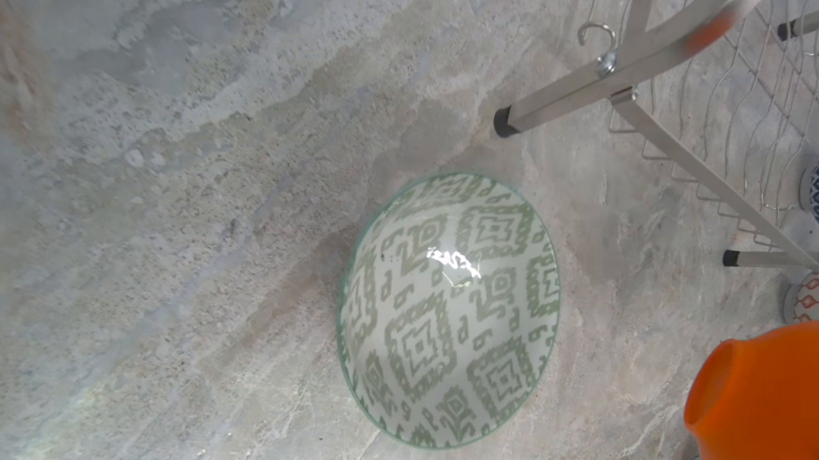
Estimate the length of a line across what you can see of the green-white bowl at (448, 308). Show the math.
Physical size ≈ 11.7 cm
Edge pixels: (437, 448), (459, 173)
Size in pixels = √((459 − 437)² + (448 − 173)²) = 276 px
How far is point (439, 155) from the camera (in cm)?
22.9
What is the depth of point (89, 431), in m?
0.160
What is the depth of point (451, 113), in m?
0.229
